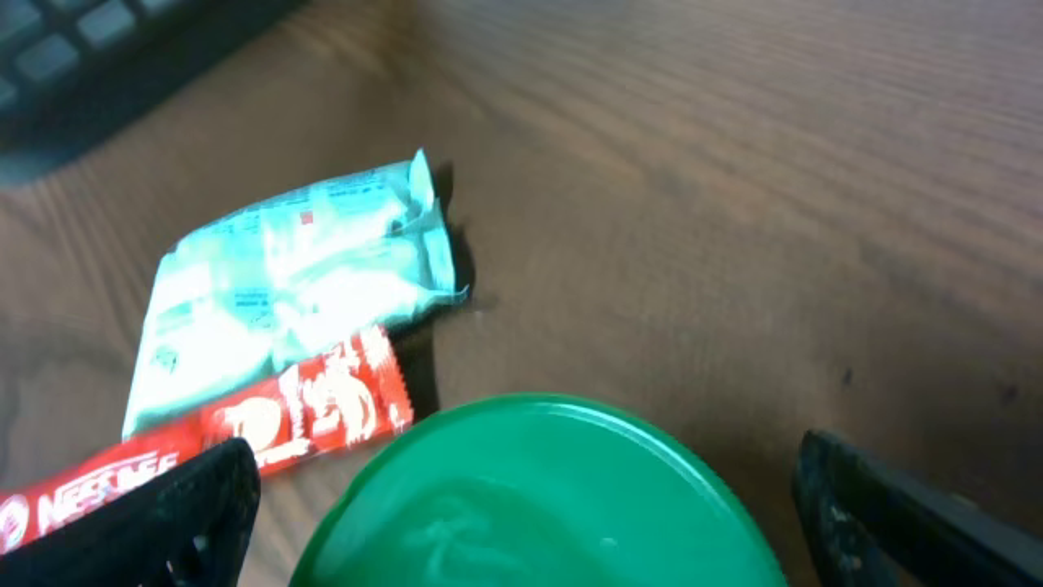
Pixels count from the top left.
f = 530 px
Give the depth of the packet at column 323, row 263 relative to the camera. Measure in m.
Approximately 0.19m.
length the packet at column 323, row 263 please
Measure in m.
Approximately 0.11m.
